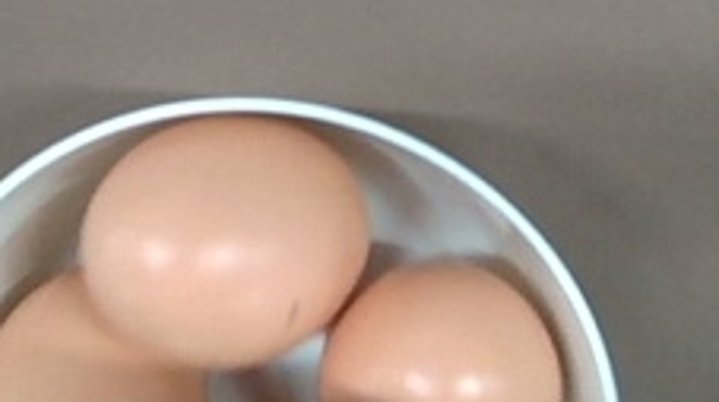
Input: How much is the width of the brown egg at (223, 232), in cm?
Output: ~4.5 centimetres
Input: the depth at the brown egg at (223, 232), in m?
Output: ~0.184 metres
